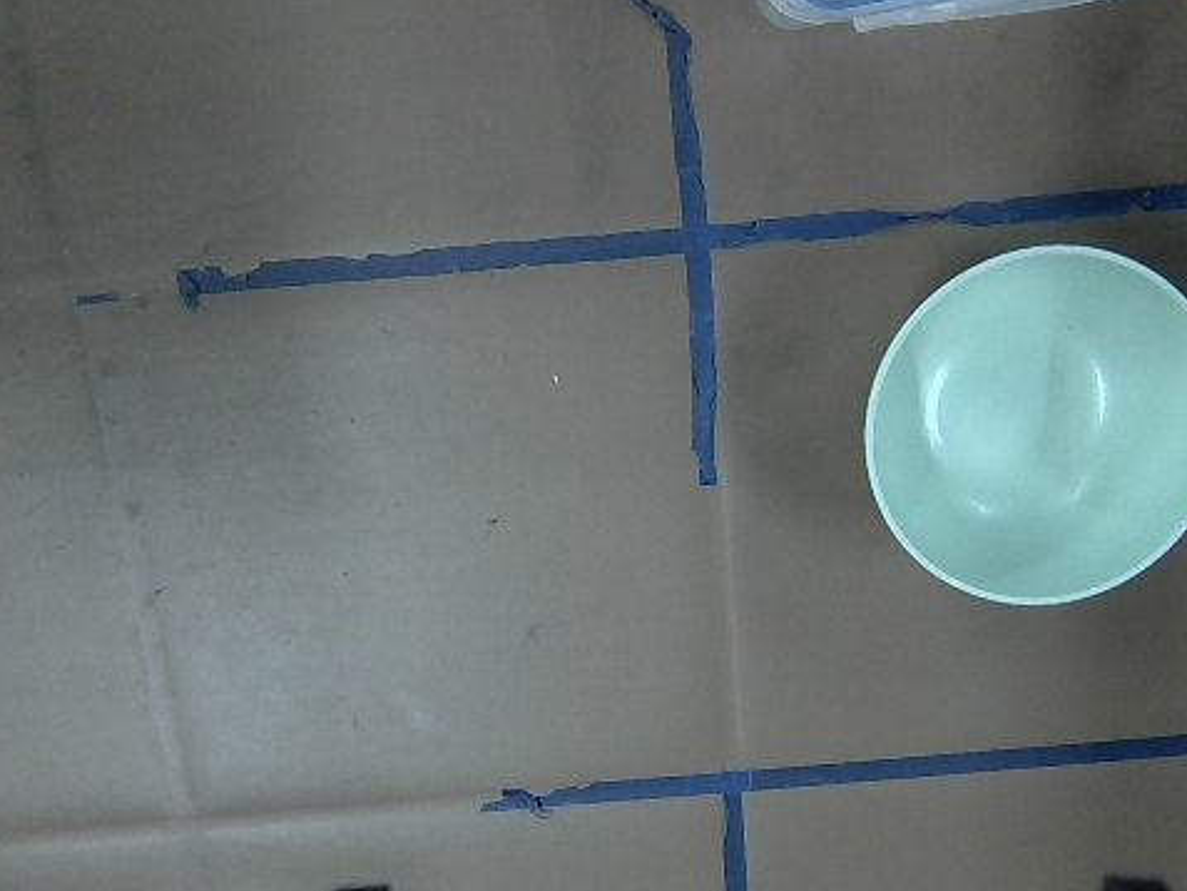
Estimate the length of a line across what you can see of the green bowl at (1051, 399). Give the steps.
Actual span ≈ 13.6 cm
Opposite edges: (1047, 247), (1047, 603)
Span in pixels = 603 - 247 = 356 px
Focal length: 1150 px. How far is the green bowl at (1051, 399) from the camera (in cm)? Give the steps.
Distance = focal length × actual span / span in pixels = 1150 × 13.6 / 356 = 43.9 cm
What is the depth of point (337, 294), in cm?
46.1
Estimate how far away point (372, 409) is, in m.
0.47
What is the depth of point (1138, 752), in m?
0.52
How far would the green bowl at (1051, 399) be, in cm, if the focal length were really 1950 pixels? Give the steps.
Distance = focal length × actual span / span in pixels = 1950 × 13.6 / 356 = 74.5 cm
